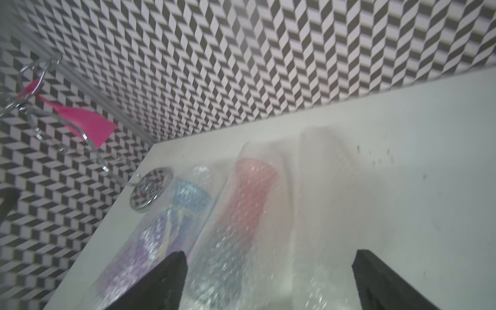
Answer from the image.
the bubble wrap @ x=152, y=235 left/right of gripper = left
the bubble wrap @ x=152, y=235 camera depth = 34 centimetres
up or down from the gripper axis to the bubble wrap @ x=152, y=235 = down
